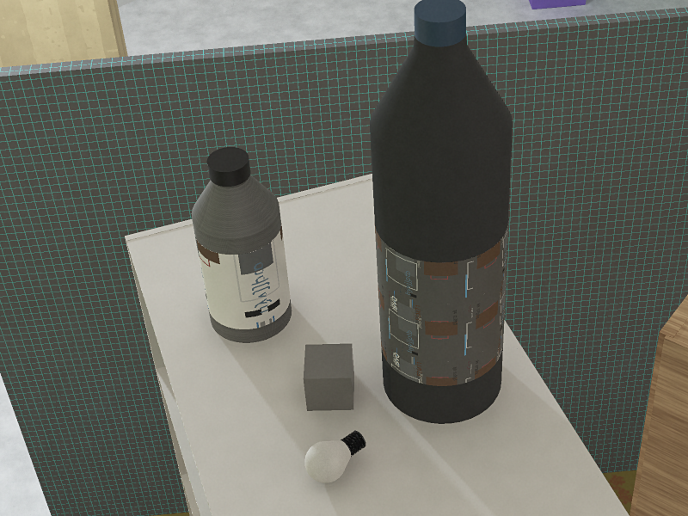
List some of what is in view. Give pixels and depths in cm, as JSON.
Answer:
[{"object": "cube", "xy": [328, 377], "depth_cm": 86.0}, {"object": "bulb", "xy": [332, 457], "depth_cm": 81.6}]

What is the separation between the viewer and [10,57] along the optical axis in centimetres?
271.6

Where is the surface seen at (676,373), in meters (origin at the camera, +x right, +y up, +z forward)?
(0.260, -0.091, 0.946)

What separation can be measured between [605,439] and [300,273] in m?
1.060

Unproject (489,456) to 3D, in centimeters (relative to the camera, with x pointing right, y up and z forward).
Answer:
(10.2, -13.8, 84.2)

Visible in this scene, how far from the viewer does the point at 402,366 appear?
2.766ft

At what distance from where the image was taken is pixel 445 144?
0.710m

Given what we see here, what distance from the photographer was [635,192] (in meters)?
1.586

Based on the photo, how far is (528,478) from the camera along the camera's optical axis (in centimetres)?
82.5

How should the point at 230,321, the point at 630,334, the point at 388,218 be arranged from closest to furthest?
the point at 388,218 → the point at 230,321 → the point at 630,334

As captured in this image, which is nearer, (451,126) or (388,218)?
(451,126)

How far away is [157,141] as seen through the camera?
1.479 m

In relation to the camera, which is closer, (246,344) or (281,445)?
(281,445)

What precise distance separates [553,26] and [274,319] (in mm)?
651

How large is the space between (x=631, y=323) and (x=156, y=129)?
0.747 m

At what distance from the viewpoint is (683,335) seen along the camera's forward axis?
93.3 centimetres

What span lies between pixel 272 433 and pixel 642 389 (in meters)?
1.101

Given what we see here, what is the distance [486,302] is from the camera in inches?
31.51
